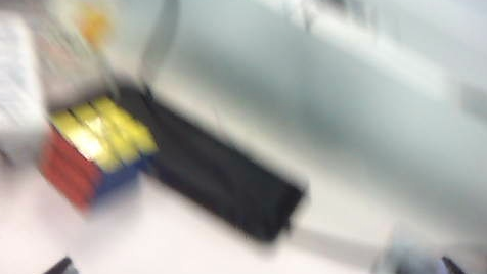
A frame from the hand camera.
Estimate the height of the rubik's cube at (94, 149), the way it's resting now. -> 55 millimeters
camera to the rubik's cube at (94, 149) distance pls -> 368 millimeters
